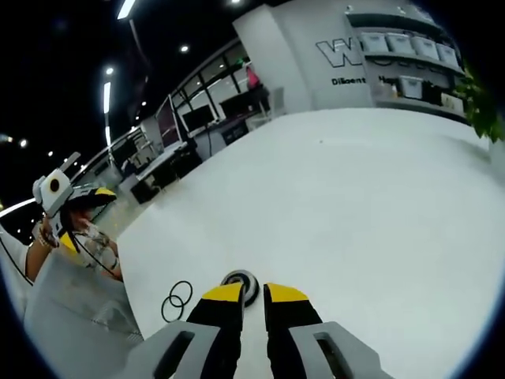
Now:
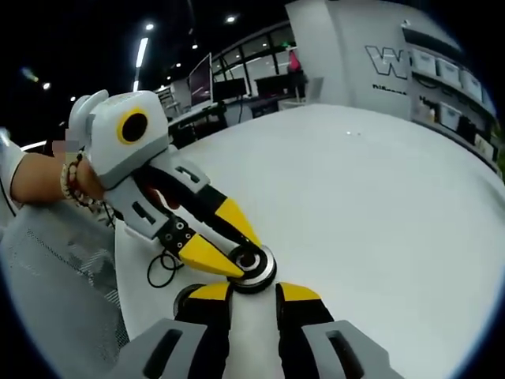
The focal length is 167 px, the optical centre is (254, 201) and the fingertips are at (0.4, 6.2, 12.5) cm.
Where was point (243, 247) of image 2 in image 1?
[230, 276]
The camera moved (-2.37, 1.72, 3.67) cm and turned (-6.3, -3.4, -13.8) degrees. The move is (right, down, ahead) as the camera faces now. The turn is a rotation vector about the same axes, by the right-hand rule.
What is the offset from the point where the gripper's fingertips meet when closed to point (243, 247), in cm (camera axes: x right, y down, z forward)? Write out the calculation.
In image 1: (230, 276)
Lens distortion: too large to triangulate
Depth ≈ 13.7 cm
Right of the camera ≈ -1.0 cm
Down from the camera ≈ 3.9 cm
Offset = (right, down, depth) − fingertips = (-1.0, 3.9, 13.7) − (0.4, 6.2, 12.5) = (-1.4, -2.3, 1.2) cm
Would closing now pinch that exact spot? no
